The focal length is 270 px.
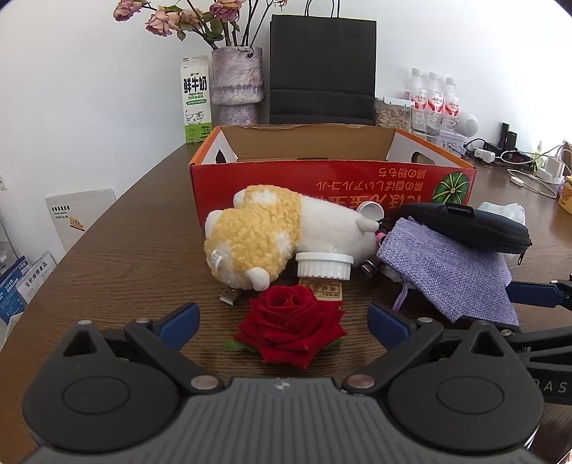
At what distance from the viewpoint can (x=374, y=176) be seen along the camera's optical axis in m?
0.253

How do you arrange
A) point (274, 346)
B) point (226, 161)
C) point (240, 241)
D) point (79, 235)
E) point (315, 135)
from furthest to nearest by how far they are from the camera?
point (79, 235) > point (315, 135) > point (226, 161) > point (240, 241) > point (274, 346)

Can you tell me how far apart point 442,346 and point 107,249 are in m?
0.300

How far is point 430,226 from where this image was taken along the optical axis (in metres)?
0.206

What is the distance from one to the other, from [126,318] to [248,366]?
4.02 inches

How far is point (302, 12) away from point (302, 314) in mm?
736

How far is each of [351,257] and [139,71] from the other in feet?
2.682

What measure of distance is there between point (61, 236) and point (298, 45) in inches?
47.68

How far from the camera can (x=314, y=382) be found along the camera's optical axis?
59 millimetres

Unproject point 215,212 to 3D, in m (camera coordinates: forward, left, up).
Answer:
(0.172, 0.045, 0.017)

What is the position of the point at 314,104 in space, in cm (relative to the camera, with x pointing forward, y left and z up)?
(57.9, -7.3, 32.3)

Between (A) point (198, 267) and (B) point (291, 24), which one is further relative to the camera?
(B) point (291, 24)

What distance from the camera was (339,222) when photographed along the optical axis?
0.199m

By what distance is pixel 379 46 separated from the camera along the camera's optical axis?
1.866ft

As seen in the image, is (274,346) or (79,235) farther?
(79,235)

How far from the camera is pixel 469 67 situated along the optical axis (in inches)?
22.10

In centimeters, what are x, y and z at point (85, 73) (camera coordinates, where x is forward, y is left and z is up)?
(56.7, 65.7, 54.9)

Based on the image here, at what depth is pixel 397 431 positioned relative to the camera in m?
0.040

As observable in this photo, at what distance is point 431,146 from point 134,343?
16.94 inches

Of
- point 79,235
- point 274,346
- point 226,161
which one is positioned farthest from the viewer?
point 79,235

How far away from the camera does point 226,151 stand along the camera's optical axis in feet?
1.282

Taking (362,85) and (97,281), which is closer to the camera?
(97,281)

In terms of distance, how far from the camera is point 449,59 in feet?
1.833
